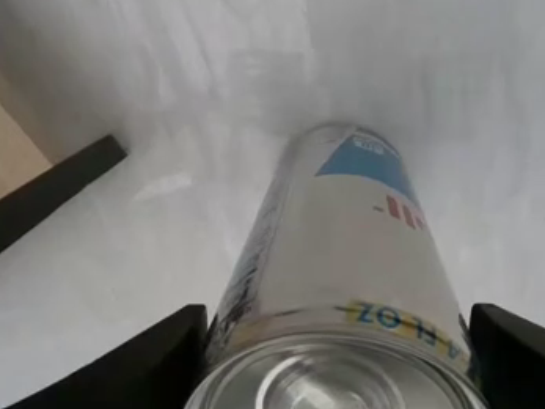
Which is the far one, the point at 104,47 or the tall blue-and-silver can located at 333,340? the point at 104,47
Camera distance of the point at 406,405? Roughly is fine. around 76mm
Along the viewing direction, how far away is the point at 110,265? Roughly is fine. around 229mm
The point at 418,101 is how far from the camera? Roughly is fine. around 187mm
